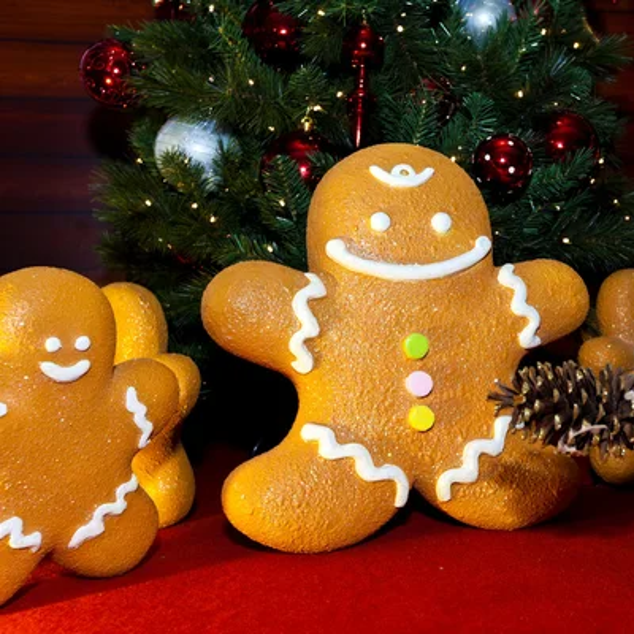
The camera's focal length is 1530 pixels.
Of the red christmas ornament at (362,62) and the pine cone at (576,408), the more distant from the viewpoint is the red christmas ornament.
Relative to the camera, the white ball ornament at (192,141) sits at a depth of 5.6 feet.
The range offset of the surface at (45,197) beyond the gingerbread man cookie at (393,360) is 2.3 feet.
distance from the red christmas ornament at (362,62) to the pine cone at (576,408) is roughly 1.9 feet
